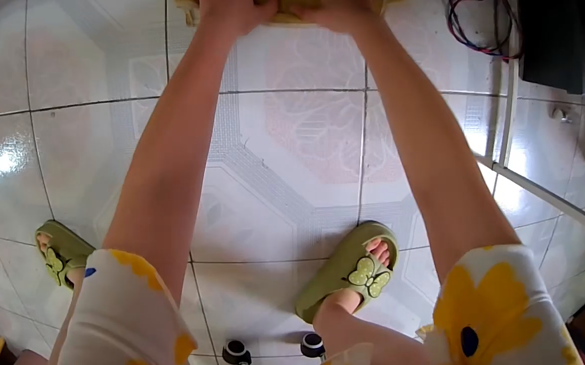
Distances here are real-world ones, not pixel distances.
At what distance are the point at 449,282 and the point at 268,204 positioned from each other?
0.354m

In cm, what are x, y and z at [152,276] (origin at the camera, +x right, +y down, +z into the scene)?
(-8.8, 6.2, 17.7)

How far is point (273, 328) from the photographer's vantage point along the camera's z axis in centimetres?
63.7

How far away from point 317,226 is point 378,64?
31.5 centimetres

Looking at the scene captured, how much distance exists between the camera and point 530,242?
661mm

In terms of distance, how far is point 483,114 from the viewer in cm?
49.8

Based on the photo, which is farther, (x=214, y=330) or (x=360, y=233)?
(x=214, y=330)

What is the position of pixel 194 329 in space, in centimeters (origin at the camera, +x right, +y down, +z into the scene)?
(-21.5, 33.4, 61.8)

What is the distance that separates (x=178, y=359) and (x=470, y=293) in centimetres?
20.2

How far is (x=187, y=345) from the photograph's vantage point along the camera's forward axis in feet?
0.641

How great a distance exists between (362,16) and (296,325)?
612mm

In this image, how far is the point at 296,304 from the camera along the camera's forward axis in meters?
0.581

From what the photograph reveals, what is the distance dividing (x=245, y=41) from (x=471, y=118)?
0.418 m

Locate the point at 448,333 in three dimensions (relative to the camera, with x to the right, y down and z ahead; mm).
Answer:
(105, 105, 173)

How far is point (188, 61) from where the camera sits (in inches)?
11.31

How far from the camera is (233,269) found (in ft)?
1.837

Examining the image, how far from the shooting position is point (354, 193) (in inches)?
20.35

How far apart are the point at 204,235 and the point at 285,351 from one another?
37.8cm

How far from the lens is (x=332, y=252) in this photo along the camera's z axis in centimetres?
55.9

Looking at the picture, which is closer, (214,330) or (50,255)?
(50,255)
